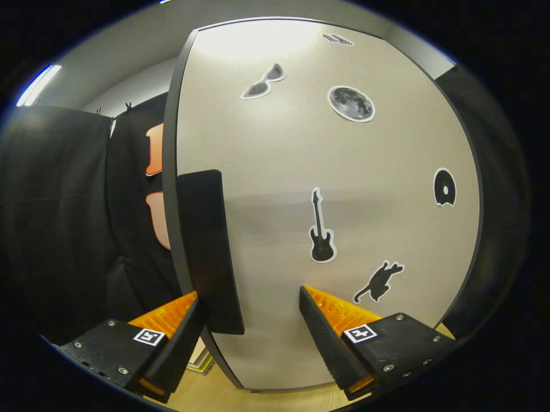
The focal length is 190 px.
1. In terms of depth, which comes first from the camera: pixel (x=329, y=175) or pixel (x=154, y=233)?
pixel (x=329, y=175)
2. Camera-to-pixel (x=143, y=276) range?
Around 63.9 centimetres.
3. what is distance of pixel (x=130, y=207) to the camera
It's about 63.4 centimetres away.
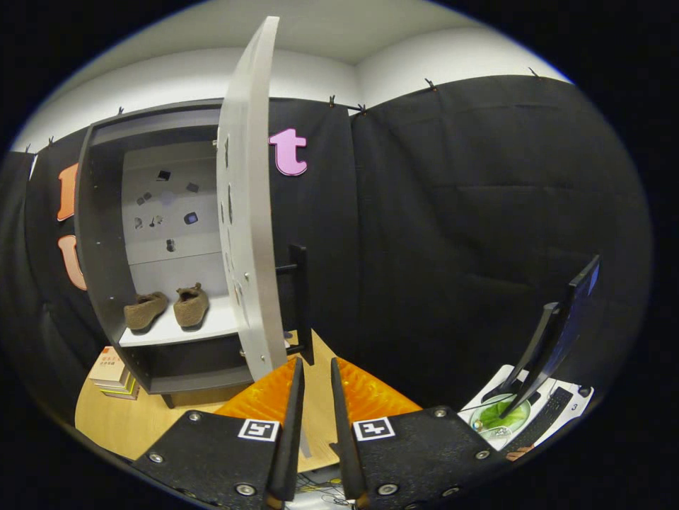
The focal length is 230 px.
4. In terms of depth, which comes first from the camera: the light shelf seen at (x=178, y=331) or pixel (x=332, y=292)?
the light shelf seen at (x=178, y=331)
5. Camera-to-pixel (x=141, y=359) range?
Around 40.5 centimetres.
6. what is distance of pixel (x=342, y=251) to the camera
It's about 114.3 centimetres away.
